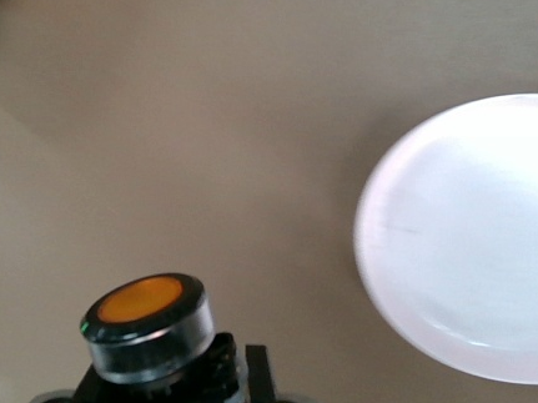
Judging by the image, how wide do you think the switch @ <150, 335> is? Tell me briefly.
It's about 0.033 m across.
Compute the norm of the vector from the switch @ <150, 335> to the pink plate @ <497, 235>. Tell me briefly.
About 0.272 m, straight-line.
